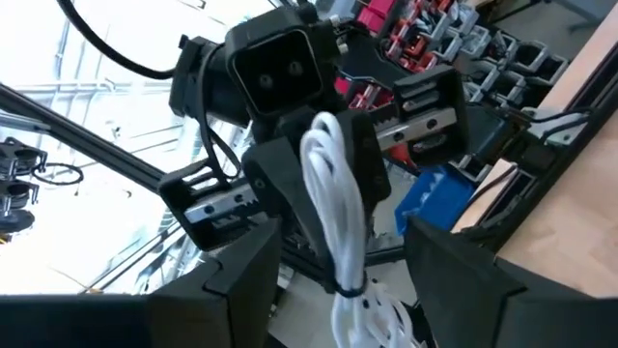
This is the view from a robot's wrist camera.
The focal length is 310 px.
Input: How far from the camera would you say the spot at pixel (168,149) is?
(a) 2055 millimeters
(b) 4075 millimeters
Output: (b)
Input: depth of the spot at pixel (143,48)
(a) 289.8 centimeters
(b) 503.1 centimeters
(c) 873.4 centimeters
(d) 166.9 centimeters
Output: (a)
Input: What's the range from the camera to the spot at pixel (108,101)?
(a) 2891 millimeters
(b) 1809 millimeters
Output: (a)
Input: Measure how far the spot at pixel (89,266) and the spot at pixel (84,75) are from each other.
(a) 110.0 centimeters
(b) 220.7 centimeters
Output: (b)
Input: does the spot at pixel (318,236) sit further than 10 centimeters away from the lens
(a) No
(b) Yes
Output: (b)
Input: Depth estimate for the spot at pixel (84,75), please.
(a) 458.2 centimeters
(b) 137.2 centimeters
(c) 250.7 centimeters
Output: (c)
